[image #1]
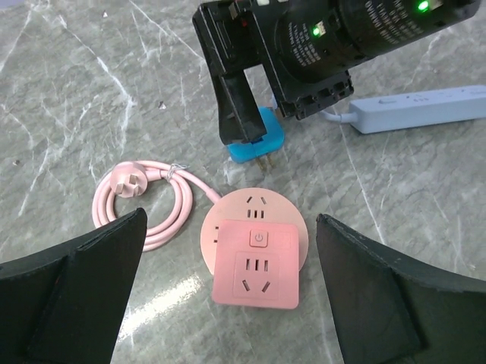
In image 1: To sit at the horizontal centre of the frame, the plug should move right.
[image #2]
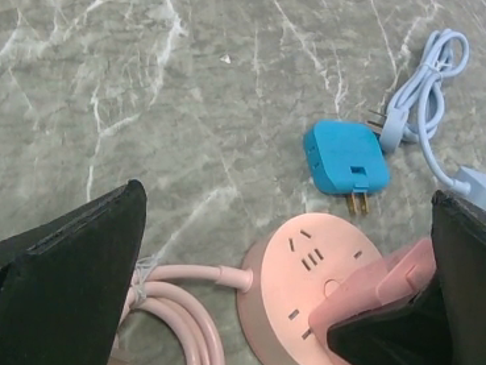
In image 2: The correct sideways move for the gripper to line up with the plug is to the right.
